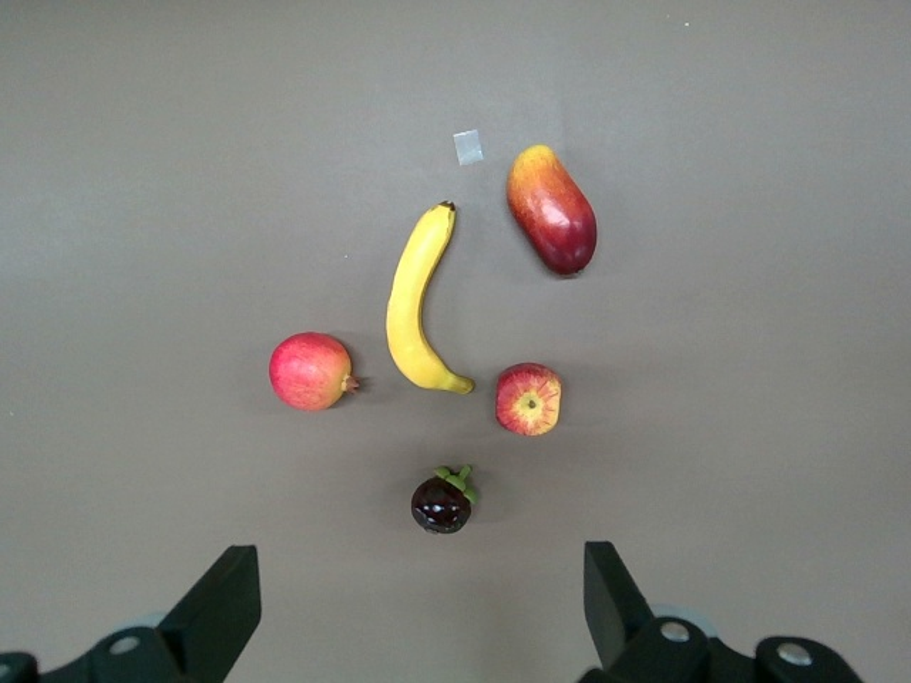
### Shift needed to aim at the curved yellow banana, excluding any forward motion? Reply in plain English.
Shift 3.3 cm to the left and 2.0 cm up.

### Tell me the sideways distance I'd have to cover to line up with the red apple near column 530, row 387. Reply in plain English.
7.4 cm to the right.

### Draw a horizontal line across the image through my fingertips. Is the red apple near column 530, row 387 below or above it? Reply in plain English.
In the image, the red apple near column 530, row 387 is above the fingertips.

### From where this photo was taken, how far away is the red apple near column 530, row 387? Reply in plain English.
Looks like 51.0 cm.

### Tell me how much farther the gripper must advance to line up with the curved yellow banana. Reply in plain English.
38.0 cm or so.

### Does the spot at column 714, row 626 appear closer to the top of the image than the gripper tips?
No.

